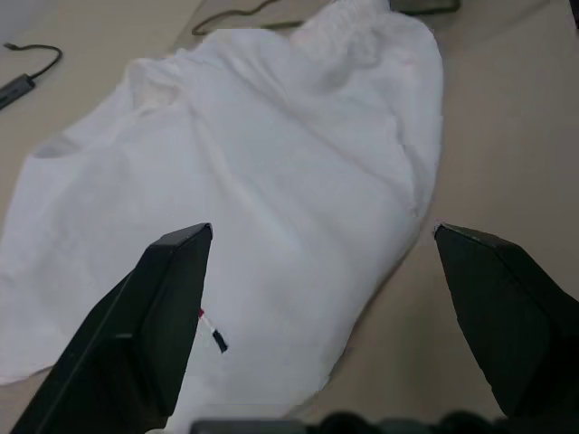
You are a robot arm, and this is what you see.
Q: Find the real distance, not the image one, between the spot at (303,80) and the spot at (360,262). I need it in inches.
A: 5.9 in
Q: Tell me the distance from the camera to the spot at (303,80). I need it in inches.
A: 10.5 in
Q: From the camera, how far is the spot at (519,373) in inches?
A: 2.7 in
